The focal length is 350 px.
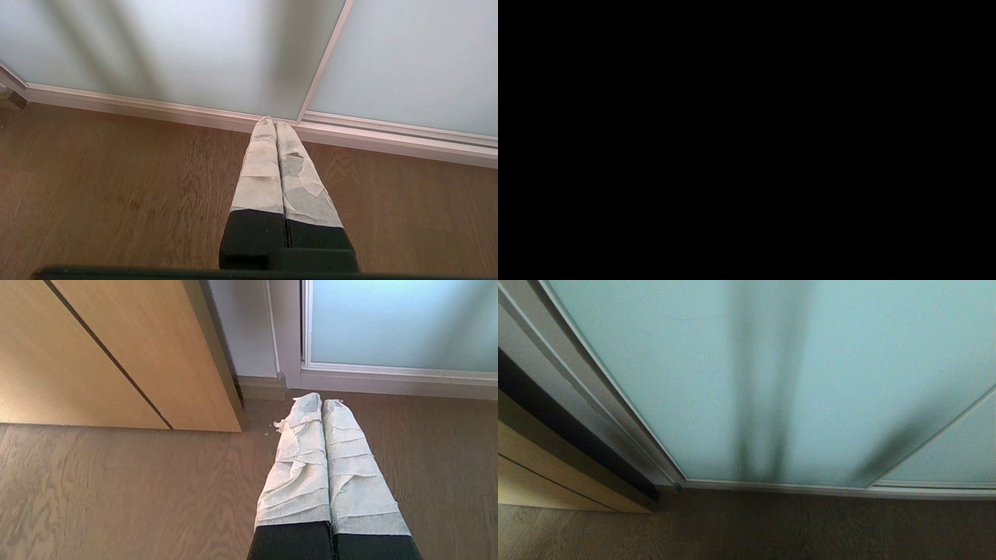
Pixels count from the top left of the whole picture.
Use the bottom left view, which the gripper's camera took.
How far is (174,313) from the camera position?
1.403ft

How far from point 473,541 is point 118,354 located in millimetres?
713

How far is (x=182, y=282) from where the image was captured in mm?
381

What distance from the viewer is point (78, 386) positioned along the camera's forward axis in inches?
24.92

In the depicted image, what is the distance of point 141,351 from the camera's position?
20.15 inches

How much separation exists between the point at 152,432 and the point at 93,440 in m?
0.133

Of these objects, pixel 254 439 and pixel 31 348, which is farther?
pixel 254 439

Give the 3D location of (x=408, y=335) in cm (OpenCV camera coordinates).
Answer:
(29.7, -15.9, 62.1)

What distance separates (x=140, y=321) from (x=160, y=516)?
427 millimetres

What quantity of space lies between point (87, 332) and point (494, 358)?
2.357 ft

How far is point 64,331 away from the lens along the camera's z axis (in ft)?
1.587

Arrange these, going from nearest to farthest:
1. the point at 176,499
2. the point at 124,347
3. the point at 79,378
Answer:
1. the point at 124,347
2. the point at 79,378
3. the point at 176,499

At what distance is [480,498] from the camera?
65.7 cm

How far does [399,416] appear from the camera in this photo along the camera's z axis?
757 mm

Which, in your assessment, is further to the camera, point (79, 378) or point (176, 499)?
point (176, 499)

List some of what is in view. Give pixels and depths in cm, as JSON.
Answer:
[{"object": "wood floor", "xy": [77, 502], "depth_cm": 76.5}, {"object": "tan wooden panel", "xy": [103, 320], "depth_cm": 45.5}]

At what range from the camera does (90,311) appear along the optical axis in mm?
443

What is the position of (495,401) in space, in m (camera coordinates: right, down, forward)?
(0.569, -0.044, 0.741)
